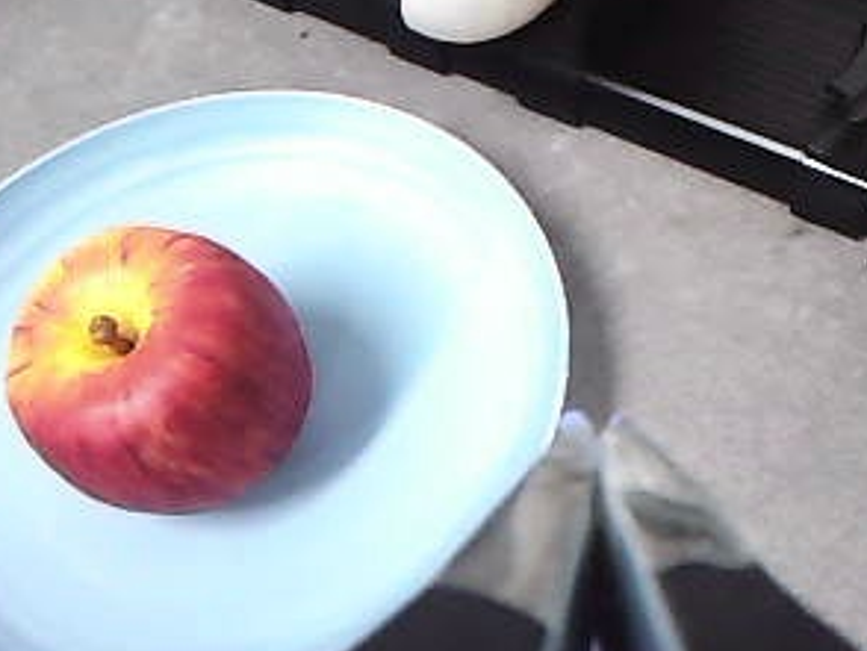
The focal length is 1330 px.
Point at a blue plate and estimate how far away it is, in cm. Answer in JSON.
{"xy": [39, 602], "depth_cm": 34.5}
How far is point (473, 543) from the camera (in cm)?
10.4
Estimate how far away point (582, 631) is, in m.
0.109
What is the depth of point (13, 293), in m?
0.399
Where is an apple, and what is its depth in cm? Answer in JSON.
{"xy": [157, 375], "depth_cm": 31.0}
